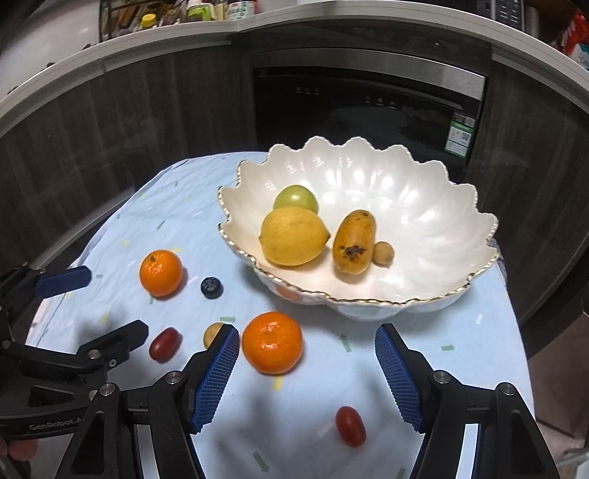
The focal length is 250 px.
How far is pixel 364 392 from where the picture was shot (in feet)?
0.488

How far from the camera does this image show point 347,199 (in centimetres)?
32.3

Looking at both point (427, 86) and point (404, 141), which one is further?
point (404, 141)

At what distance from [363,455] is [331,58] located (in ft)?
2.082

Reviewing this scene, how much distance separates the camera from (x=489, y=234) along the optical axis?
0.602ft

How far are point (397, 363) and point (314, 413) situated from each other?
9.7cm

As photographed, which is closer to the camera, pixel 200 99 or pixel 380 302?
pixel 380 302

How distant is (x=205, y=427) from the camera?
0.130 m

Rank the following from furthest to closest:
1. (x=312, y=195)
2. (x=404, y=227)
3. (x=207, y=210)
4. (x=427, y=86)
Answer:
(x=427, y=86), (x=207, y=210), (x=404, y=227), (x=312, y=195)

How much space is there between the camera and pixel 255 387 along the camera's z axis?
156 millimetres

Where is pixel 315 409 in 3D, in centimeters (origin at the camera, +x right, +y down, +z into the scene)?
(1.3, 11.7, 14.2)

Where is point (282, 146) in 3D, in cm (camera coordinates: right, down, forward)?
(-1.7, -12.5, 31.7)

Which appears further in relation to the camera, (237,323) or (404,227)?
(404,227)

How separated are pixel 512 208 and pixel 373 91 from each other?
0.367m

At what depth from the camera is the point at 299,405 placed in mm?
145

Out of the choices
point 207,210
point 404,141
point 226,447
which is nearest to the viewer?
point 226,447

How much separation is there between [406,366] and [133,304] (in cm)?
24.8

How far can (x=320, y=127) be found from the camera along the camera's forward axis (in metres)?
0.571

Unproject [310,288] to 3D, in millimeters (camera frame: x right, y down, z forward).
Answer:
(14, 43, 214)

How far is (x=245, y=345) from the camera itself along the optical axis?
0.159 metres

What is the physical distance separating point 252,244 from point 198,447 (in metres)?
0.179

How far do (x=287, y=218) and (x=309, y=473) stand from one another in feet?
0.641

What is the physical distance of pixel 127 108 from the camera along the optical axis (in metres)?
0.422
